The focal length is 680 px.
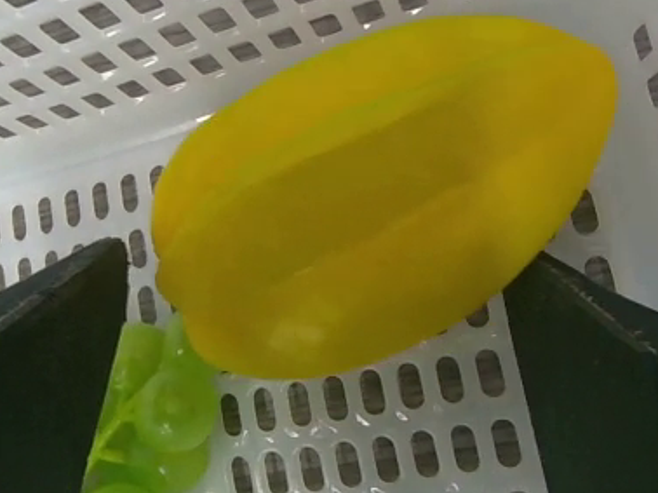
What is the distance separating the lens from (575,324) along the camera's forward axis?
110 mm

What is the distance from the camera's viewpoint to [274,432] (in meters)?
0.175

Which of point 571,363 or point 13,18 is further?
point 13,18

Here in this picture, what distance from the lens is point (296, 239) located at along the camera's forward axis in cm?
12.5

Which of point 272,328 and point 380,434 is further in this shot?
point 380,434

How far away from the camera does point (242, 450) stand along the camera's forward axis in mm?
178

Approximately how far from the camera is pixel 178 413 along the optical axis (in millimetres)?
165

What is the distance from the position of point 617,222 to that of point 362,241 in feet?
0.213

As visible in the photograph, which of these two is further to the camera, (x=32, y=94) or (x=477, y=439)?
(x=32, y=94)

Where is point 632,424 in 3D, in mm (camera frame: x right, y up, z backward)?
(40, -23, -91)

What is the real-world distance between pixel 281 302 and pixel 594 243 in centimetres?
7.4

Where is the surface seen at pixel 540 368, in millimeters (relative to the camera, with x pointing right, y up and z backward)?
(39, -22, -128)

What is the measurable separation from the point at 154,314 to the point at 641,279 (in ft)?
0.400

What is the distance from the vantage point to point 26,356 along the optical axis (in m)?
0.103

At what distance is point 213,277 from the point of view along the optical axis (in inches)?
5.11

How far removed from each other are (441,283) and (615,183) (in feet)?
0.179

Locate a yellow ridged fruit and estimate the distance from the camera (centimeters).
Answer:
(383, 192), 12.2 centimeters

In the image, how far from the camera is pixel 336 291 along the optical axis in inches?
5.05
